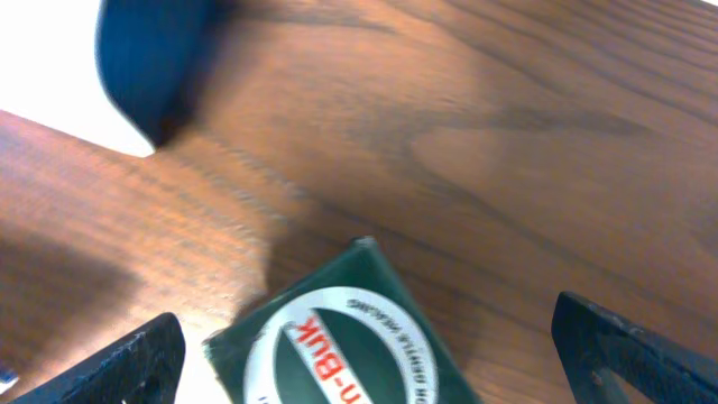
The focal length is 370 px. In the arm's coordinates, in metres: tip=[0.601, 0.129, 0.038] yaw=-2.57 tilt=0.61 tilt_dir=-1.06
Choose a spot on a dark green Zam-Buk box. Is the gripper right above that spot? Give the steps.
Dark green Zam-Buk box: pixel (340, 343)
Spot straight below the gripper: (353, 325)
Offset right in the image ~ -0.004 m
Offset up in the image ~ -0.005 m
Image right, in the arm's axes = (cos(yaw), sin(yaw)) = (cos(-2.57), sin(-2.57)) = (-0.841, -0.541)
Image up, in the arm's axes = (-sin(yaw), cos(yaw)) = (0.541, -0.841)
Move = offset right * image right + offset up * image up = -0.004 * (-0.841, -0.541) + (-0.005) * (0.541, -0.841) = (0.001, 0.006) m
Target = tip + move = (0.601, 0.129) + (0.001, 0.006) = (0.602, 0.135) m
Length of the move = sqrt(0.001**2 + 0.006**2) = 0.006 m
Lined up (within 0.02 m)? 0.006 < 0.02, so yes
